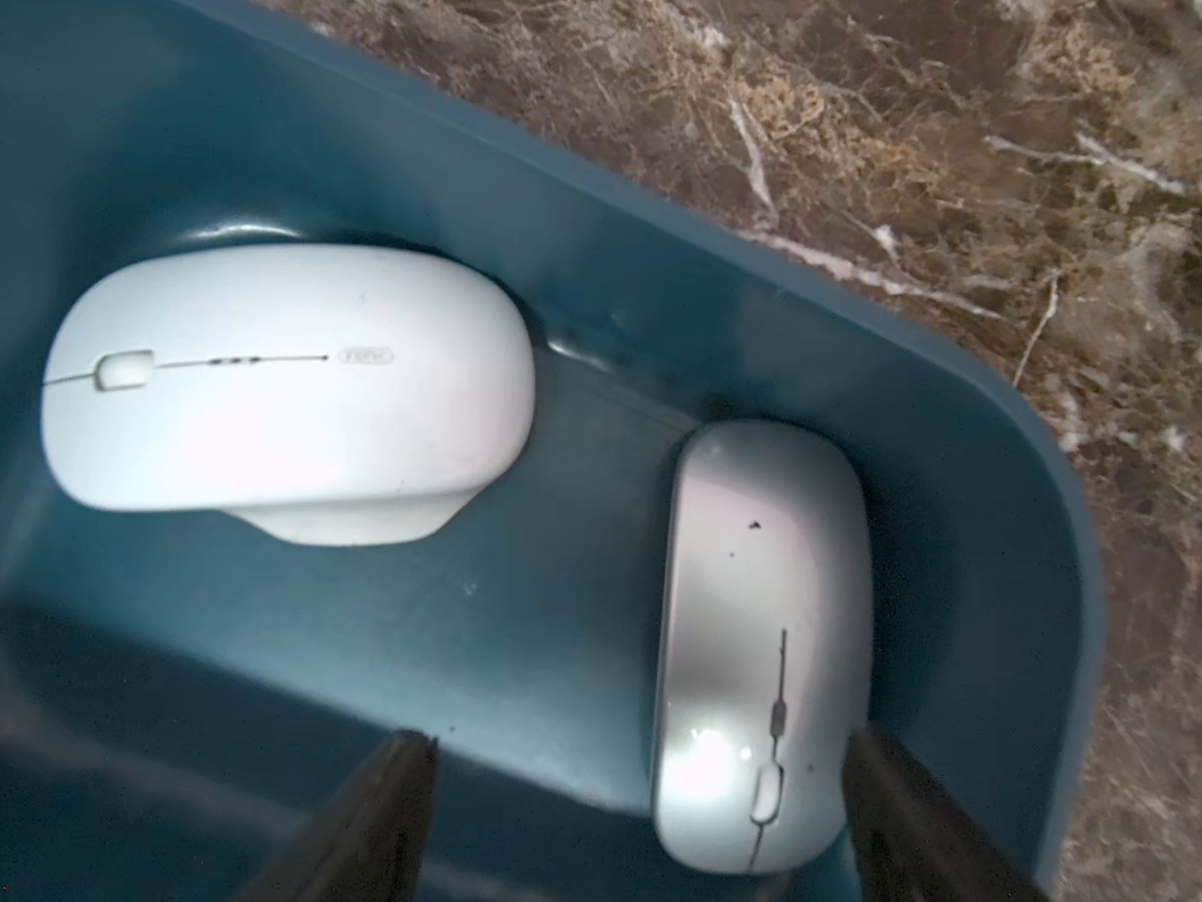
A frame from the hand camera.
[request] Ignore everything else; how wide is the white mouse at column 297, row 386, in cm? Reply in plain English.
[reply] That'd be about 6.6 cm.
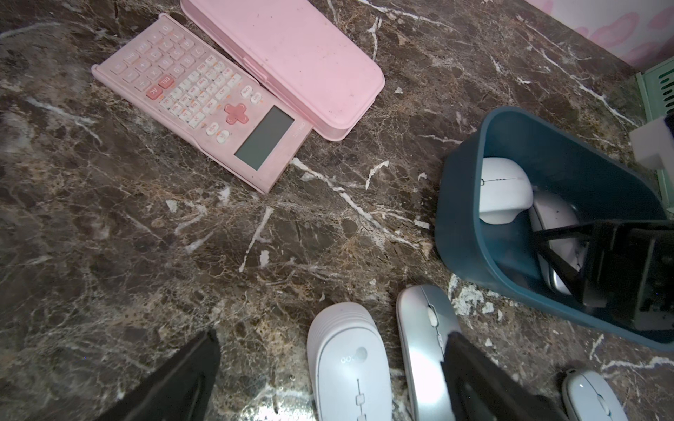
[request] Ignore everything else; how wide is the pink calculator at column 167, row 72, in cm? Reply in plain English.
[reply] That'd be about 7.9 cm.
